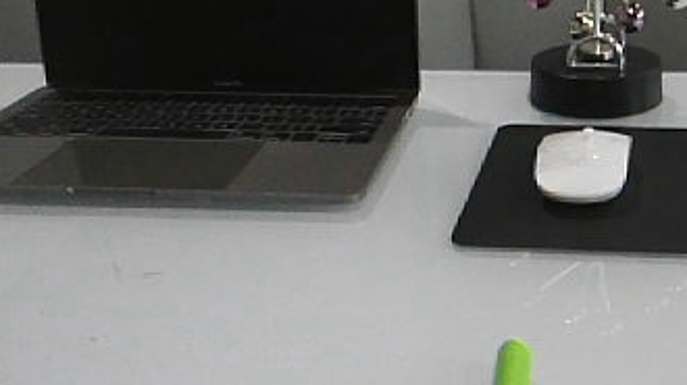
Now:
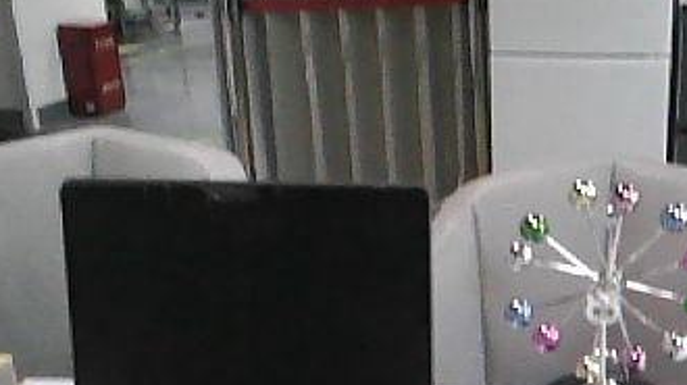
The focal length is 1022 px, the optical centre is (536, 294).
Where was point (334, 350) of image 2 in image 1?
[312, 5]
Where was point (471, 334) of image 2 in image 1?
[460, 36]
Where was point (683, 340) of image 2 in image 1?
out of view
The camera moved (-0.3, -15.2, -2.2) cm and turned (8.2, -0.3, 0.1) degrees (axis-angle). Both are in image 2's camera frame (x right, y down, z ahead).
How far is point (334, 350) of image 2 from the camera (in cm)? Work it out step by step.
Match in image 1: (312, 5)
Lens distortion: small
Without the rotation = (312, 5) rotated by (-8.2, 0.3, -0.1) degrees = (324, 158)
Shift in y = 158 - 350 = -192 px
Pixels from centre = 158 - 294 = -136 px
Depth = (focal length · move down - pixels from centre · move ahead) / shift = (1022 · (-15.2) - (-136) · (-2.2)) / (-192) = (-15534.4 - 299.2) / (-192) = -15833.6 / (-192) = 82.5 cm
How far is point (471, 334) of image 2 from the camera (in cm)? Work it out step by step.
Match in image 1: (460, 36)
Lens distortion: small
Without the rotation = (460, 36) rotated by (-8.2, 0.3, -0.1) degrees = (467, 187)
Shift in y = 187 - 334 = -147 px
Pixels from centre = 187 - 294 = -107 px
Depth = (focal length · move down - pixels from centre · move ahead) / shift = (1022 · (-15.2) - (-107) · (-2.2)) / (-147) = (-15534.4 - 235.4) / (-147) = -15769.8 / (-147) = 107.3 cm
